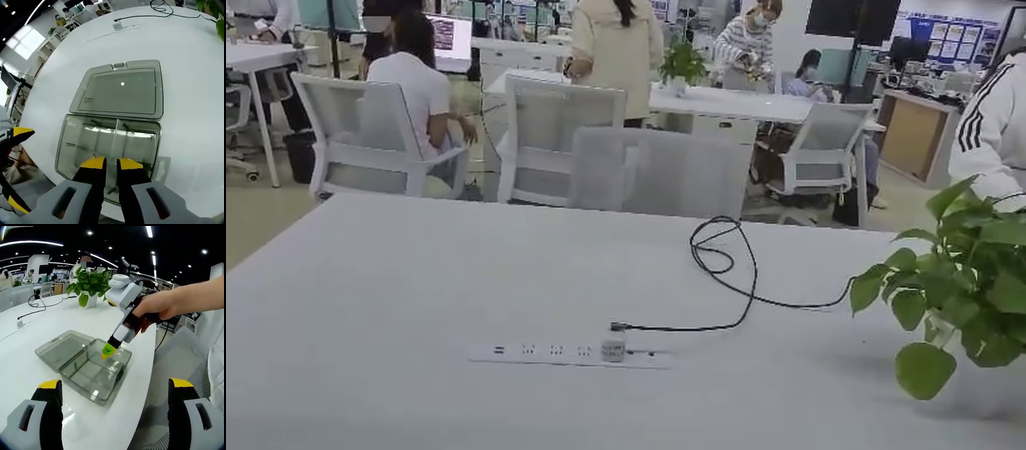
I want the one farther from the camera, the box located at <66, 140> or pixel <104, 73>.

pixel <104, 73>

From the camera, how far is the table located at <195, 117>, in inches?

approx. 4.7 inches

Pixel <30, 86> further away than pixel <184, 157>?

yep

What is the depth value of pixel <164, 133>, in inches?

approx. 5.4 inches

